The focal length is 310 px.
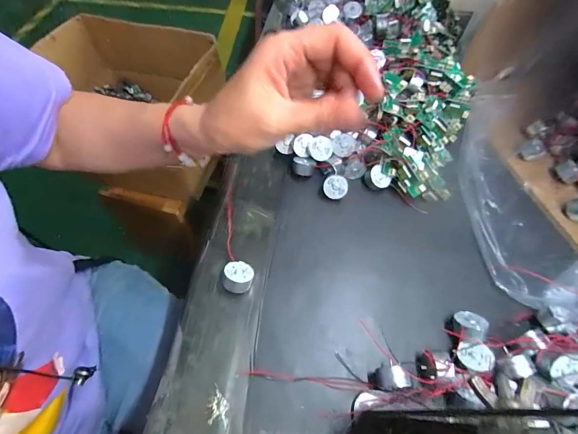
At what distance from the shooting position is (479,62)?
1.302 feet

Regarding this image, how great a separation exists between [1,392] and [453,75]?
0.469 metres

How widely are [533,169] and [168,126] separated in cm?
37.5

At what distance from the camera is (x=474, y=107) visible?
37.7cm

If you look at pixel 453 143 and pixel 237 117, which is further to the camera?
pixel 453 143

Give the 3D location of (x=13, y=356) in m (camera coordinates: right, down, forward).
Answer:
(-0.175, 0.088, 0.200)

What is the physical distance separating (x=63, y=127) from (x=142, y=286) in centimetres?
20.7

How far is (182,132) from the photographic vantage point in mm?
228

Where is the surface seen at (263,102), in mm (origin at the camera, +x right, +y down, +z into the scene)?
(-16, -71, 191)

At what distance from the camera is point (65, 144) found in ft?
0.976

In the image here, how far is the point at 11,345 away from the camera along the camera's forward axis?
0.198 m

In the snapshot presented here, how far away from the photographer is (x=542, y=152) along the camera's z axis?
34.1 cm

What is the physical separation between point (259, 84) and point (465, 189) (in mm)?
248

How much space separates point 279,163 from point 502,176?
0.781ft

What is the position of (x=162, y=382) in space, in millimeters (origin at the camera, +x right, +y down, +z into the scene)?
(-89, 116, 221)

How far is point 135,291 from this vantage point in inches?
15.25

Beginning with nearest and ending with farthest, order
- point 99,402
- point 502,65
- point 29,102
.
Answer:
point 29,102, point 99,402, point 502,65

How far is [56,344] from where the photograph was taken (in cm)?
26.5

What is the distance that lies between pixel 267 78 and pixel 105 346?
0.323 meters

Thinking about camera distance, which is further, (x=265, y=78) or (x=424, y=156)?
(x=424, y=156)

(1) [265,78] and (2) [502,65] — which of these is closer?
(1) [265,78]

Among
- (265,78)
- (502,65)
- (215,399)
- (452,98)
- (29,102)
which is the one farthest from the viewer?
(502,65)

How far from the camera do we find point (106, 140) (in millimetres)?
282
